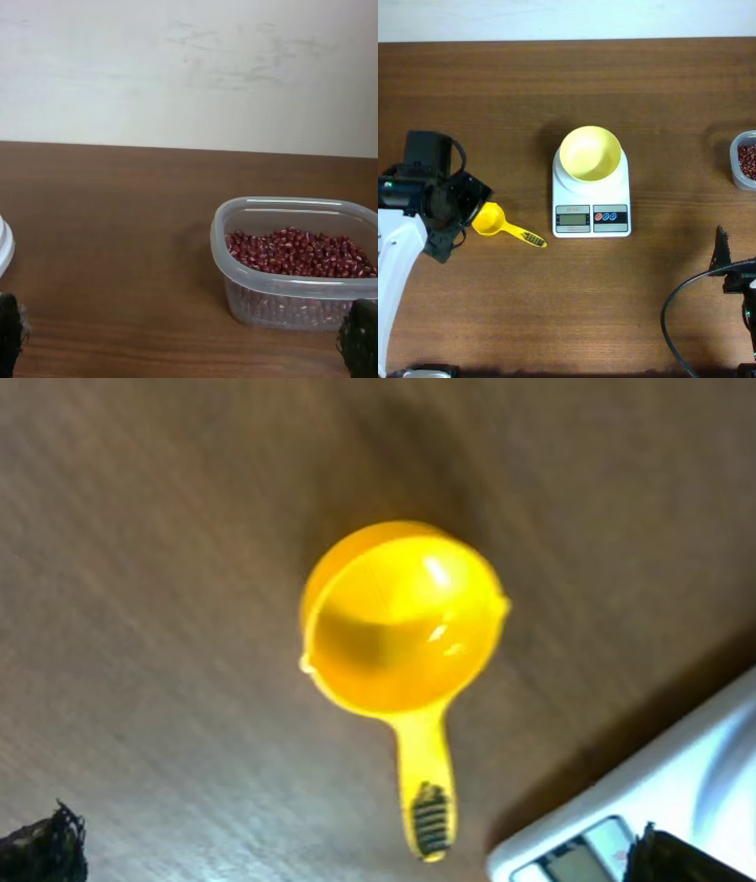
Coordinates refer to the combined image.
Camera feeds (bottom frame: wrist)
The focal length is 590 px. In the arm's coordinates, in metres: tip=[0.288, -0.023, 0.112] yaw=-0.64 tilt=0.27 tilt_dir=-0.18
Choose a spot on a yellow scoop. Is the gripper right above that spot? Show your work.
Yellow scoop: pixel (402, 626)
Going straight down, the gripper lands at: (279, 627)
Offset right in the picture ~ 0.044 m
Offset up in the picture ~ -0.001 m
Picture right, in the arm's axes = (cos(yaw), sin(yaw)) = (cos(-0.64), sin(-0.64)) = (0.802, -0.597)
Picture up, in the arm's axes = (-sin(yaw), cos(yaw)) = (0.597, 0.802)
Move = offset right * picture right + offset up * picture up = 0.044 * (0.802, -0.597) + (-0.001) * (0.597, 0.802) = (0.035, -0.027) m
Goal = tip + move = (0.288, -0.023) + (0.035, -0.027) = (0.323, -0.050) m
Length of the move = sqrt(0.035**2 + (-0.027)**2) = 0.044 m
Lined up (within 0.02 m)? 0.044 >= 0.02, so no
